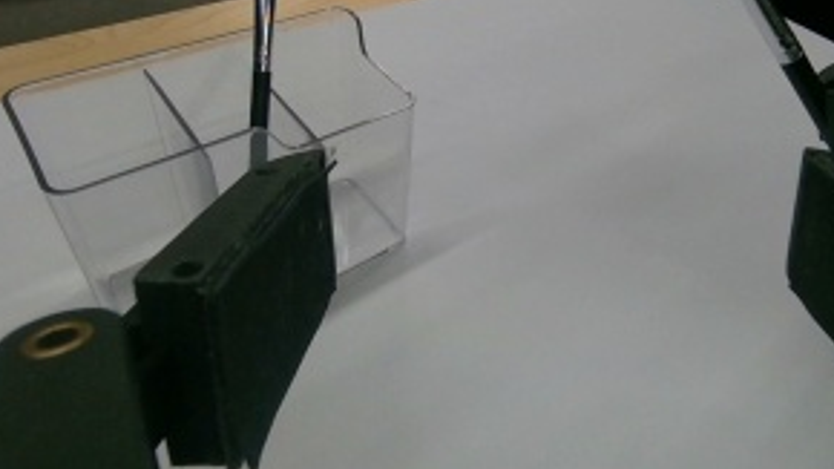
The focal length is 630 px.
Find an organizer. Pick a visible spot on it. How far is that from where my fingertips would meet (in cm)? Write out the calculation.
Where the fingertips would meet: at (551, 190), depth ≈ 11.4 cm
Organizer: at (139, 139), depth ≈ 23.9 cm
Forward = object depth − fingertip depth = 23.9 − 11.4 = 12.5 cm
Right of the fingertips ≈ -14.7 cm
Down from the fingertips ≈ -1.1 cm
Straight-line distance = √(forward² + right² + down²) = √(12.5² + (-14.7)² + (-1.1)²) = 19.3 cm
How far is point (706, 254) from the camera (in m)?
0.330
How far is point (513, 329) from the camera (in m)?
0.279
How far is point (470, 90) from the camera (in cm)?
41.4
